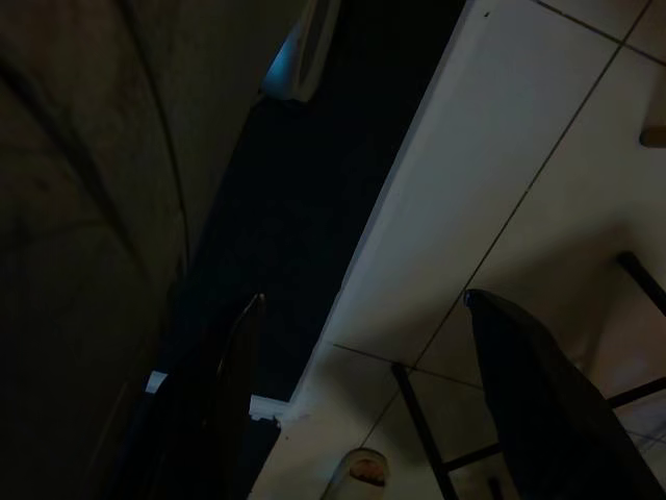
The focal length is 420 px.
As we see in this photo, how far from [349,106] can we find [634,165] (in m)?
0.46

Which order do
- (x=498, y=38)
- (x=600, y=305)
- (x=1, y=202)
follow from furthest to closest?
(x=600, y=305)
(x=498, y=38)
(x=1, y=202)

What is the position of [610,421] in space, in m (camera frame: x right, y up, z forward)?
(0.046, -0.029, 0.070)

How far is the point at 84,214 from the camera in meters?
0.11

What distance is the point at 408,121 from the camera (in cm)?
61.6

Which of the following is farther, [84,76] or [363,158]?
[363,158]

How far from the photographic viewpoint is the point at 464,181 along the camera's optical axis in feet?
2.18

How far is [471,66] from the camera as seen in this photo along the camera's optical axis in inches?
22.95

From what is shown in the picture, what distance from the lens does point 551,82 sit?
594mm

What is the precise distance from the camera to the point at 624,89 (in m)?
0.60

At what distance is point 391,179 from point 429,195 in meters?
0.07

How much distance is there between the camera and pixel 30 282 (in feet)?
0.32

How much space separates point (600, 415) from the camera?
70 mm

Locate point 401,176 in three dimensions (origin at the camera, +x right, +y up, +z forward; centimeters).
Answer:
(10.6, 10.6, 65.9)

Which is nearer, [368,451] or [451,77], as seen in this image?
[451,77]

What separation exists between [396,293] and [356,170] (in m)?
0.25

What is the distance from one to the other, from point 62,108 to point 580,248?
32.17 inches

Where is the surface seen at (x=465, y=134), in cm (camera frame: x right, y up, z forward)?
(19.7, 16.3, 62.8)

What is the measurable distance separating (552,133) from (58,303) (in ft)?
2.24

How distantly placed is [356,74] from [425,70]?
95mm

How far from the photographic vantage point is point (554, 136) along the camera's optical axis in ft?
2.08

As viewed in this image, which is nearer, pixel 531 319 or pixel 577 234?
pixel 531 319

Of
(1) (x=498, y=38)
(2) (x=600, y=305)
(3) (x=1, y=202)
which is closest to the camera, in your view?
(3) (x=1, y=202)
